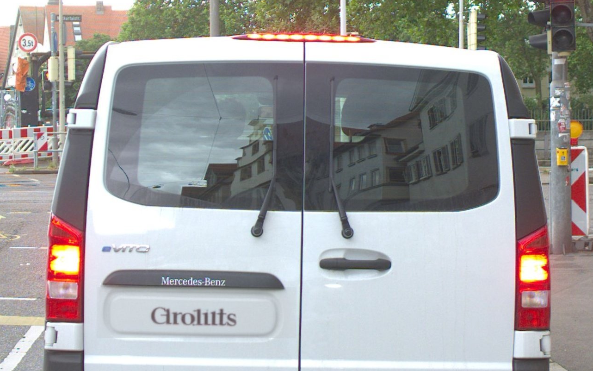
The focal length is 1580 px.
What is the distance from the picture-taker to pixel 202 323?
5.43m

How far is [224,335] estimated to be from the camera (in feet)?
17.8

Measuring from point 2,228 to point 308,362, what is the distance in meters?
15.9

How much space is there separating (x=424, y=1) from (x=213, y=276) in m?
45.0

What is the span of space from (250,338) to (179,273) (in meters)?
0.33

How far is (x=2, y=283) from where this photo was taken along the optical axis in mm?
14518

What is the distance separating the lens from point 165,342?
17.7 feet

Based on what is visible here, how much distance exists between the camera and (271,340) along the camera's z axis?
545cm

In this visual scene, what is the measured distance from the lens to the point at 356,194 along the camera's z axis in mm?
5480

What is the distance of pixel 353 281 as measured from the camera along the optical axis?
17.7ft

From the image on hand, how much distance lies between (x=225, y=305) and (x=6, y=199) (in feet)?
73.8

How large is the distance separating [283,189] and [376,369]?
697 mm

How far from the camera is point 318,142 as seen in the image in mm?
5444

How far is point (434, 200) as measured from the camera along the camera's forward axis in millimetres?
5464

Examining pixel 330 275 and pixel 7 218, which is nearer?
pixel 330 275

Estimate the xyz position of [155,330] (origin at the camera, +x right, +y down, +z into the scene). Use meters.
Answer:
(-0.48, 0.49, 5.42)

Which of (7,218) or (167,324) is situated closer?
(167,324)

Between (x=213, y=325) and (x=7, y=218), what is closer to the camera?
(x=213, y=325)

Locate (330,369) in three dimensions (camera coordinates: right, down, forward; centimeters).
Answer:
(12, 63, 547)

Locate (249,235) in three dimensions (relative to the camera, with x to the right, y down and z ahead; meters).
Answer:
(-0.16, 0.17, 5.43)

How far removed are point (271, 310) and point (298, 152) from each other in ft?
1.79
